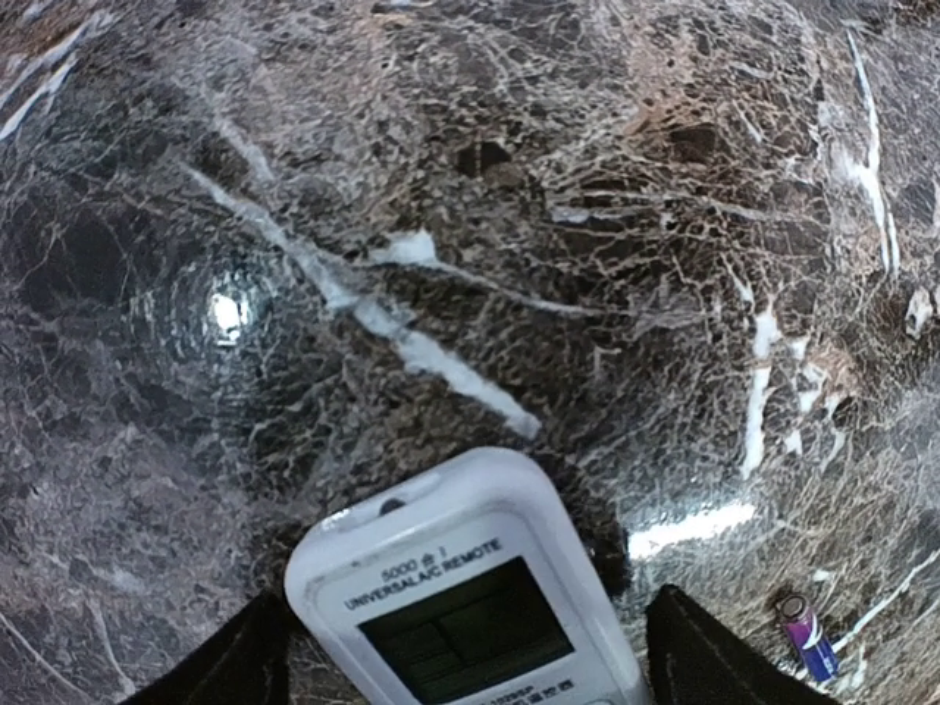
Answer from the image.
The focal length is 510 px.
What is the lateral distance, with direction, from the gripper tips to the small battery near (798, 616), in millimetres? right: 89 mm
